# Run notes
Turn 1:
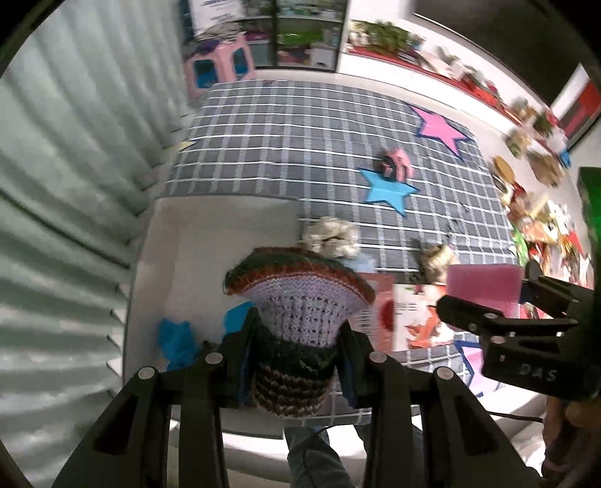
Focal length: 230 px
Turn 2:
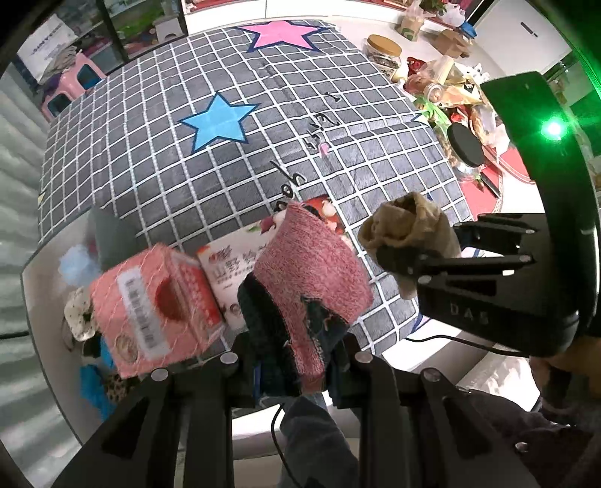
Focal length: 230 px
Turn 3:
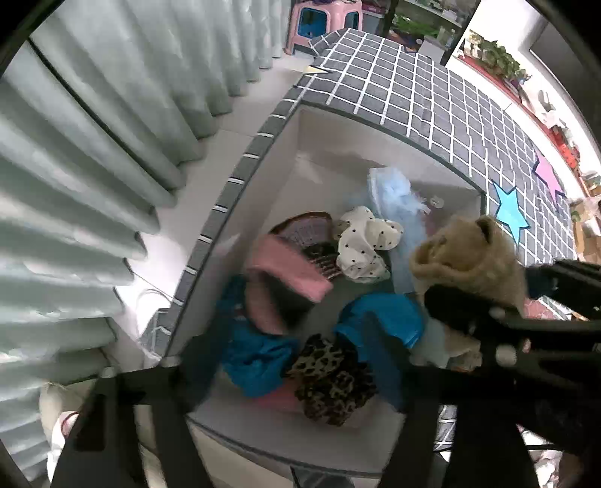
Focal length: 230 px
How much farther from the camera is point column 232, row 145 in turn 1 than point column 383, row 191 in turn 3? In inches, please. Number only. 8.4
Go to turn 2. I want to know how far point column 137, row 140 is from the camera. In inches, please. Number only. 10.8
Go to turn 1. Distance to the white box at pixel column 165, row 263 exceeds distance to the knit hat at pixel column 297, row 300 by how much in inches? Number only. 9.5
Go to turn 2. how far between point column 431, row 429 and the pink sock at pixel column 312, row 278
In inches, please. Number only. 2.5
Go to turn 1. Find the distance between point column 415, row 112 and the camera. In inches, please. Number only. 18.0
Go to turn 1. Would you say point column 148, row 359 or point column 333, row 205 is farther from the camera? point column 333, row 205
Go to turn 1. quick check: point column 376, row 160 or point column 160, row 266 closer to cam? point column 160, row 266
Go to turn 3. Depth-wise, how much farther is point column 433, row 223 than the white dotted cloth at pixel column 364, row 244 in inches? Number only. 2.9
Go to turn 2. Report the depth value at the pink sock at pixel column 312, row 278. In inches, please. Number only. 3.2
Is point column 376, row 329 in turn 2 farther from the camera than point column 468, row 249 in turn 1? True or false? False.
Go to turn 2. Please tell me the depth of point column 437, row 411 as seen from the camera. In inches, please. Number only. 1.8
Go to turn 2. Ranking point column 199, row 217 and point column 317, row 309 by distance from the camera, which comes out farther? point column 199, row 217
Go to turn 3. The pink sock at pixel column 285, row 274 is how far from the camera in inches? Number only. 6.7
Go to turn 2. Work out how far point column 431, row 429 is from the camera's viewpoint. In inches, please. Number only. 1.6
